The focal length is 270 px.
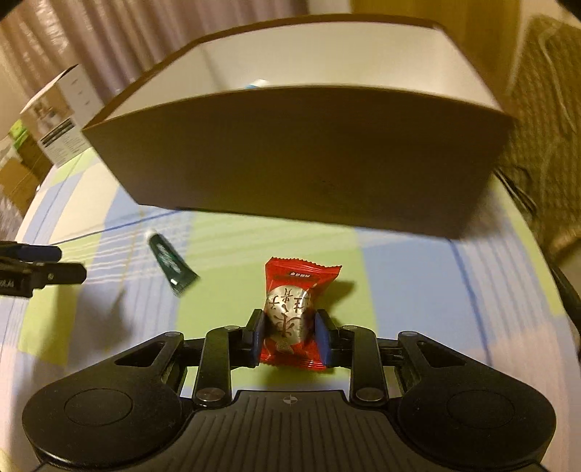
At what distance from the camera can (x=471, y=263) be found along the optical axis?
17.5 centimetres

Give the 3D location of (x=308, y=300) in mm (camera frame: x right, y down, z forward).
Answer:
(10, 25, 135)

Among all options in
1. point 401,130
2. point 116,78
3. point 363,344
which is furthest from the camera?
point 116,78

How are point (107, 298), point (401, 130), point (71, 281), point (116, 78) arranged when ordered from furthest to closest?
point (116, 78), point (107, 298), point (71, 281), point (401, 130)

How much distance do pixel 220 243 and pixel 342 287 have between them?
11.2 cm

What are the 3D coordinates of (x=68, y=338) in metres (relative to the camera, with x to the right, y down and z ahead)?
(-0.237, 0.093, 0.207)

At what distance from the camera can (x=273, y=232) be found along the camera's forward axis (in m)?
0.226

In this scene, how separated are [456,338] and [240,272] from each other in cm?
16.8

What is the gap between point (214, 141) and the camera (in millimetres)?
170

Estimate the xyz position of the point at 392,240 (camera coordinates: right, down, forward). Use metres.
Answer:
(0.080, -0.009, 0.200)

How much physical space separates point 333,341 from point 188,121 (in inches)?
6.23

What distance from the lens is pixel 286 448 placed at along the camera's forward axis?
0.041 m

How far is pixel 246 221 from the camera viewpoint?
238 mm

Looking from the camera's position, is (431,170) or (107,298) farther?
(107,298)

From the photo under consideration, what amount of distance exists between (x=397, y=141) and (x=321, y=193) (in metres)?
0.070

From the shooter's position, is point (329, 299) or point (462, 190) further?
point (329, 299)

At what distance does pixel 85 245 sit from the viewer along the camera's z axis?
276mm

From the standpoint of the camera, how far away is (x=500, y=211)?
7.54 inches

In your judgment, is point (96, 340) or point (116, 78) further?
point (116, 78)

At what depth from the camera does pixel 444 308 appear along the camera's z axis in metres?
0.164

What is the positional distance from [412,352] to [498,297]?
0.467ft

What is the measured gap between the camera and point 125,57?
95.4 cm

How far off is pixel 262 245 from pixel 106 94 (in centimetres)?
167.3
